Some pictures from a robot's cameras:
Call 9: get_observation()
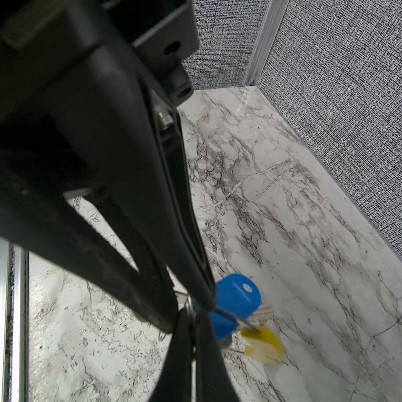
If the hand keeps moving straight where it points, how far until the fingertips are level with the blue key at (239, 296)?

Around 0.025 m

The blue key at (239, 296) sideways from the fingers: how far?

Right: 0.025 m

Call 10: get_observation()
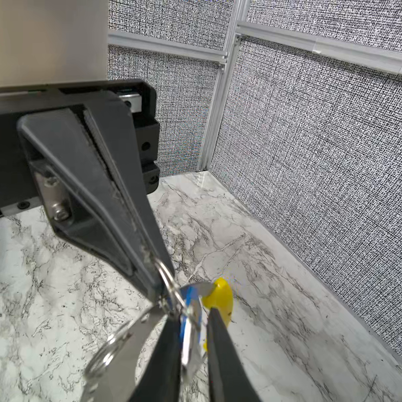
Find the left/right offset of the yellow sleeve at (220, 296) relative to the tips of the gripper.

Right: 0.014 m

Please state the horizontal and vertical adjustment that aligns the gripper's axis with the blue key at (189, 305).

Left: 0.001 m; up: 0.013 m

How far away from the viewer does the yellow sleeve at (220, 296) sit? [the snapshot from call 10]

Around 0.118 m

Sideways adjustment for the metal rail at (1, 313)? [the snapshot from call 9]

Left: 0.279 m

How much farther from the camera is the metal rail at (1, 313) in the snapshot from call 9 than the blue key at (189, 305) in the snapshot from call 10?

0.242 m

